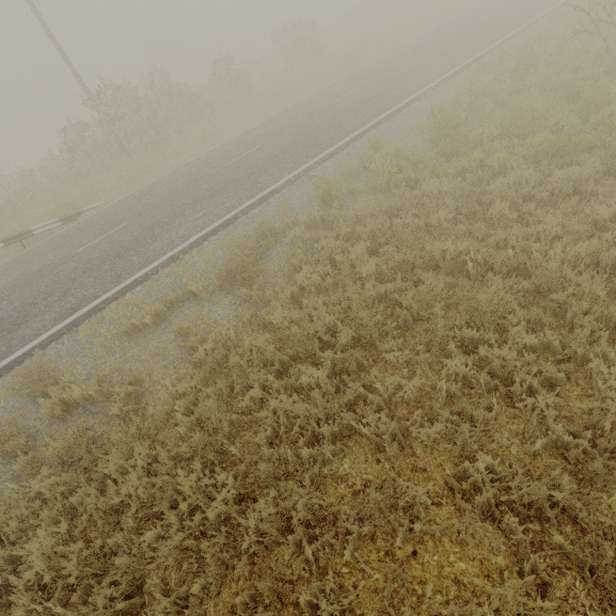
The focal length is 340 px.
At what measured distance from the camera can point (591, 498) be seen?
306cm

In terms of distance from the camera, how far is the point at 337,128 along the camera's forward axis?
41.2 feet

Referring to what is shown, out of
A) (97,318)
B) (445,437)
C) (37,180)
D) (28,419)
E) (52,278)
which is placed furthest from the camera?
(37,180)

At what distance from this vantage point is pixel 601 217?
5587 millimetres

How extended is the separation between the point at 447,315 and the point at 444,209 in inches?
103

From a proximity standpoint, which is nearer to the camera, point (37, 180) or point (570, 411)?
point (570, 411)

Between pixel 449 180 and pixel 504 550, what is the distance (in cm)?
680

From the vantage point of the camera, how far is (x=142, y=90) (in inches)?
861

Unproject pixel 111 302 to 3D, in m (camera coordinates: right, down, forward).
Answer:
(-4.72, -0.11, 8.37)

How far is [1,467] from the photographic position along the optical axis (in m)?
5.57

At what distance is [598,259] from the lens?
5037mm

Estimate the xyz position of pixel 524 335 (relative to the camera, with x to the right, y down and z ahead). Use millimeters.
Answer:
(2819, 366, 4357)

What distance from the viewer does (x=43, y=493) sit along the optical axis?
473cm

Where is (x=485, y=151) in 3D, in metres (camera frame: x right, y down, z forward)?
(4.35, -3.83, 8.35)

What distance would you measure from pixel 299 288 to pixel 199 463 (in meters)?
3.67

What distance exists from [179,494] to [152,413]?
5.61 ft

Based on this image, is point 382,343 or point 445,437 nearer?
point 445,437

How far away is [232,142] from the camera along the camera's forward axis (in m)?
15.5

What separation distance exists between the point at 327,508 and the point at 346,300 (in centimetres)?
325

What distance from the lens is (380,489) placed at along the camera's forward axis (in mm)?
3828

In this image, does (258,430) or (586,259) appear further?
(586,259)

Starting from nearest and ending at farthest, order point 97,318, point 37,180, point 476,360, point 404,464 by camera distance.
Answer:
1. point 404,464
2. point 476,360
3. point 97,318
4. point 37,180
